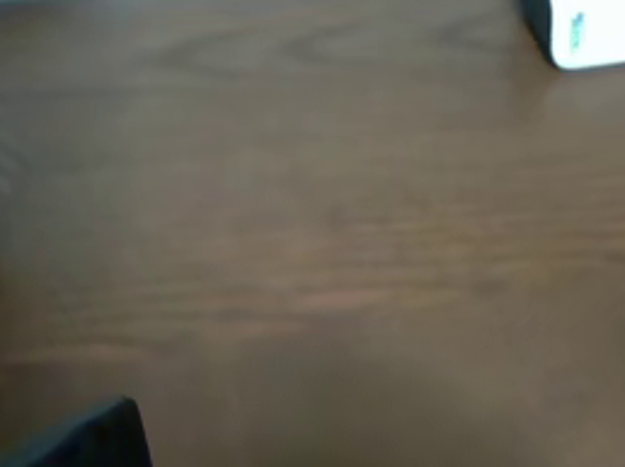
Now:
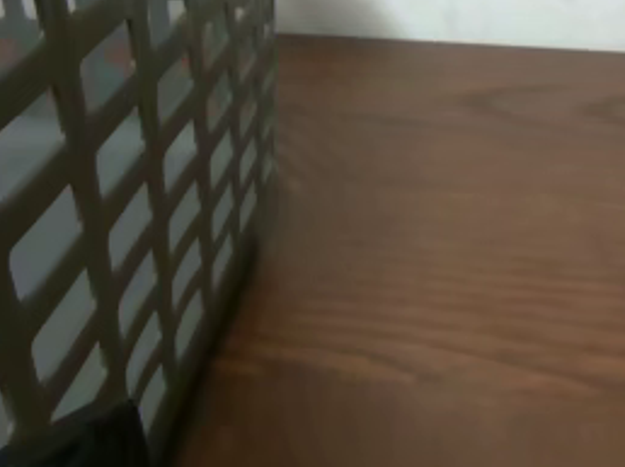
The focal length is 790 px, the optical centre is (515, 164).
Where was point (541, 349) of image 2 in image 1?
[258, 300]
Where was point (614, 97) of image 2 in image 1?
[311, 31]
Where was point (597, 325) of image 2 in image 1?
[305, 268]
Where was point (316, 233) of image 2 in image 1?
[33, 232]
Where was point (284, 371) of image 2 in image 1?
[27, 374]
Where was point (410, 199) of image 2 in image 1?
[122, 178]
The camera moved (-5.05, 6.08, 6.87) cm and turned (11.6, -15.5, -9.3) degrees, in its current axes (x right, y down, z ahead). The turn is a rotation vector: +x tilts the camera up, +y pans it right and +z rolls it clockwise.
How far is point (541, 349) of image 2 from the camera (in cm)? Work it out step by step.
In image 1: (258, 300)
Lens distortion: small
With the camera's turn undone = (258, 300) rotated by (-11.6, 15.5, 9.3) degrees = (442, 434)
Parallax in x = 442 - 541 = -99 px
Pixels from centre = 442 - 515 = -73 px
Depth = (focal length × move right - pixels from centre × move ahead) / parallax = (790 × (-5.05) - (-73) × 6.87) / (-99) = (-3989.5 - (-501.51)) / (-99) = -3487.99 / (-99) = 35.2 cm
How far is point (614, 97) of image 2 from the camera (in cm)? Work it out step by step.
In image 1: (311, 31)
Lens distortion: small
With the camera's turn undone = (311, 31) rotated by (-11.6, 15.5, 9.3) degrees = (540, 181)
Parallax in y = 181 - 97 = 84 px
Pixels from centre = 181 - 164 = 17 px
Depth = (focal length × move down - pixels from centre × move ahead) / parallax = (790 × 6.08 - 17 × 6.87) / 84 = (4803.2 - 116.79) / 84 = 4686.41 / 84 = 55.8 cm
